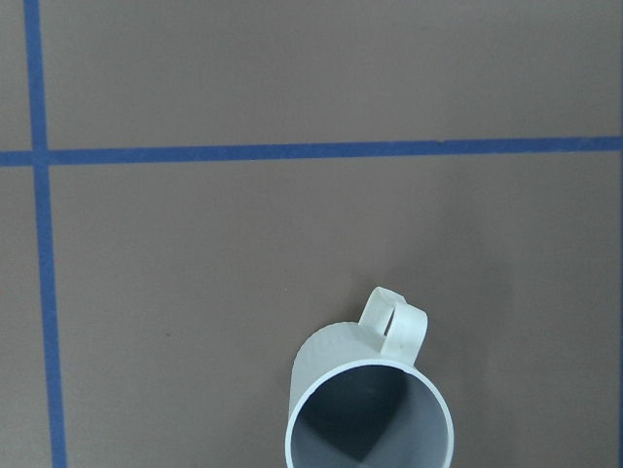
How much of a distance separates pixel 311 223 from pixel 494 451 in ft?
0.68

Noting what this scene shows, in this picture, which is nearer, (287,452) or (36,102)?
(287,452)

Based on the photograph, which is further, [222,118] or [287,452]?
[222,118]

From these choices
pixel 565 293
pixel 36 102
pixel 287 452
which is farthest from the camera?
pixel 565 293

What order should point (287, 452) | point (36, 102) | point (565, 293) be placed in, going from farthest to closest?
point (565, 293) → point (36, 102) → point (287, 452)

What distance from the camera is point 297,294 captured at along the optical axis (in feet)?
1.01

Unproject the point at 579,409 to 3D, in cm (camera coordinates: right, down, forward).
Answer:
(18.9, 12.2, 31.9)

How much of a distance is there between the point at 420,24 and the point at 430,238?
143 millimetres

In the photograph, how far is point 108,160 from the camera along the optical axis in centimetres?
29.8

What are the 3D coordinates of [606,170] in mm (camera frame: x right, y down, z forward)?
(204, -46, 312)

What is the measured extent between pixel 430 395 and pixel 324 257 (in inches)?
4.39

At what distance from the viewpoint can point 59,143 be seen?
296mm

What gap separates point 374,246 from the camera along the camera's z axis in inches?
12.12

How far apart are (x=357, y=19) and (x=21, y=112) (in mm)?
228

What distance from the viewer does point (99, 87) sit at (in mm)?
295

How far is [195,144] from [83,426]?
204 mm

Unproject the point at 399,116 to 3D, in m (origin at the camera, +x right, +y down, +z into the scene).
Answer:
(0.059, -0.081, 0.305)

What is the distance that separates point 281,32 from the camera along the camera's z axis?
0.30m

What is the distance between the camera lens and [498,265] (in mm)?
312

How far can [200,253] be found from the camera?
0.994 ft

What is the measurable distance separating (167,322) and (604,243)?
305mm

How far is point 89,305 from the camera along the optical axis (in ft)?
0.99
